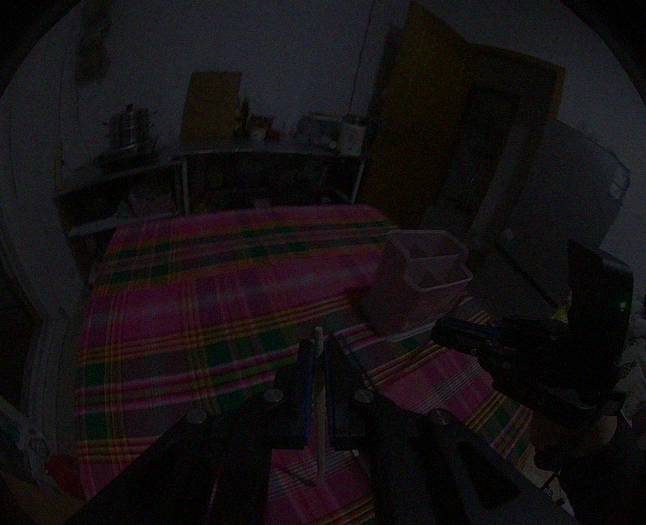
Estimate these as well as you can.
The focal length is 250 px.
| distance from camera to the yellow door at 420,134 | 4.8 ft |
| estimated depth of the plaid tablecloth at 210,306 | 1.2 ft |
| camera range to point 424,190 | 6.2 ft |
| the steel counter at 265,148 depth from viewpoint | 3.7 ft |
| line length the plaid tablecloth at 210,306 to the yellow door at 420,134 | 5.9 ft |
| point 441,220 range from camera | 9.3 ft |
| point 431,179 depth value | 6.1 ft |
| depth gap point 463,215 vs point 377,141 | 6.2 ft |
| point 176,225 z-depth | 1.7 ft |
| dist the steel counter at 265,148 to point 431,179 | 4.7 ft |
